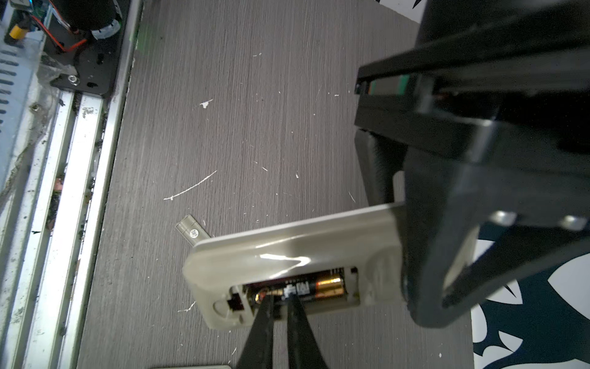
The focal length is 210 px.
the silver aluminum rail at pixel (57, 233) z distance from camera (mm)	240
